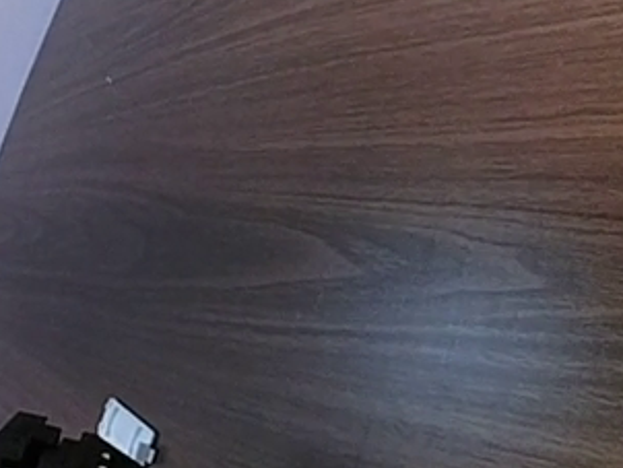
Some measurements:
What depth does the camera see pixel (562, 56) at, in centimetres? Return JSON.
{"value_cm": 24.0}
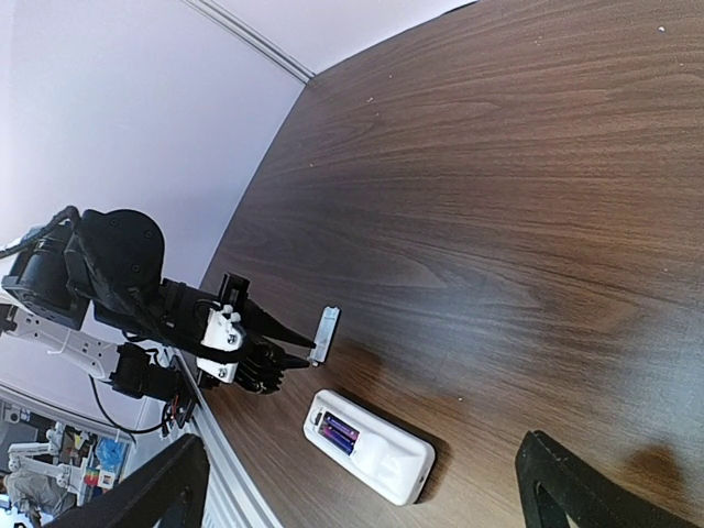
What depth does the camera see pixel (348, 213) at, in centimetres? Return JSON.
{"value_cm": 43.9}
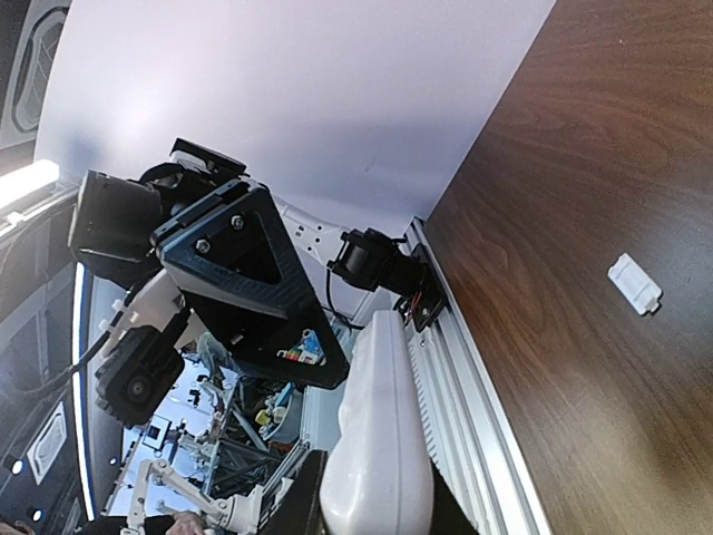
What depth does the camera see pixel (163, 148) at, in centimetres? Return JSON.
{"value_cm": 69.9}
